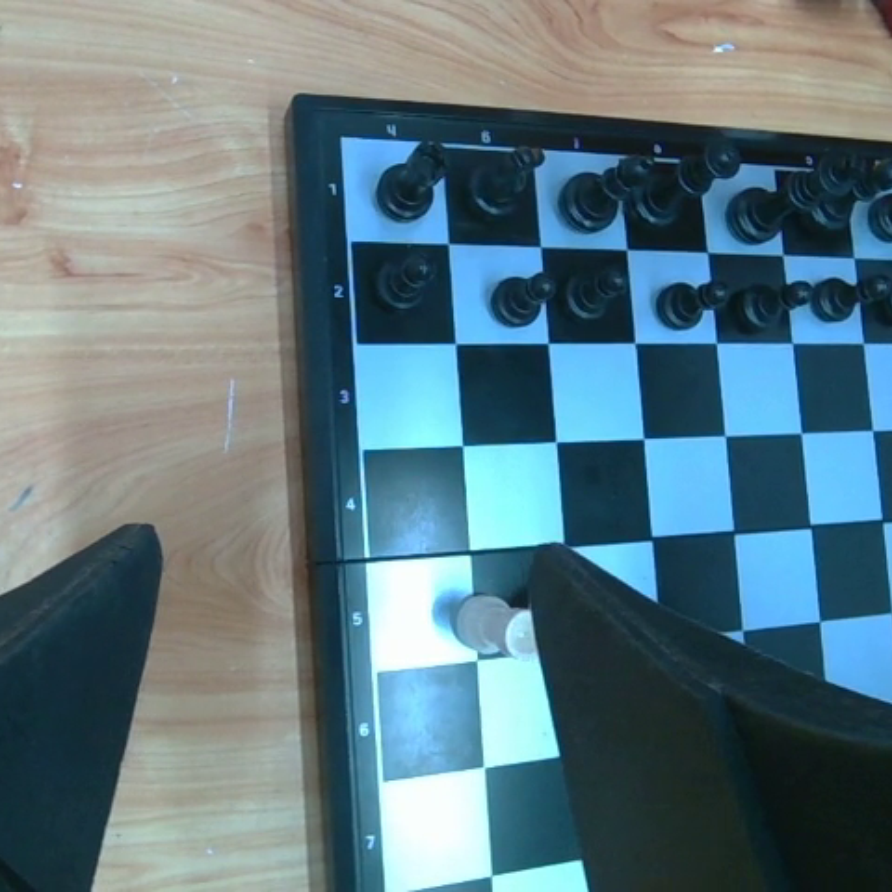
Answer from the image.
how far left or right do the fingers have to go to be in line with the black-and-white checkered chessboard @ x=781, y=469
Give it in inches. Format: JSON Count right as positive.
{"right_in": 5.8}
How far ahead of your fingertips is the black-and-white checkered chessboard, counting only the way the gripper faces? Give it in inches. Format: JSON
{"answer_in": 3.6}
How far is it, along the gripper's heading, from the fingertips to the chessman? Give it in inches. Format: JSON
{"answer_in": 5.4}
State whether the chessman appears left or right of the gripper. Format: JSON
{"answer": "right"}
